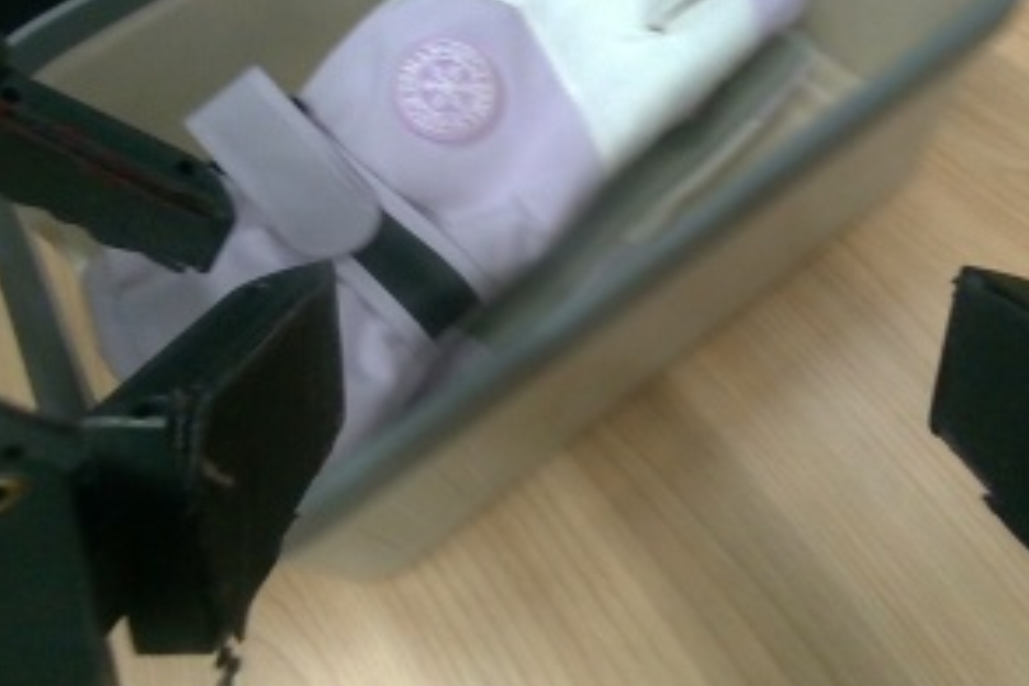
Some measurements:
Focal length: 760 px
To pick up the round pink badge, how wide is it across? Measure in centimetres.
Just about 2.8 centimeters.
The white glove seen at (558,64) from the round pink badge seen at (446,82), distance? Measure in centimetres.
About 3.2 centimeters.
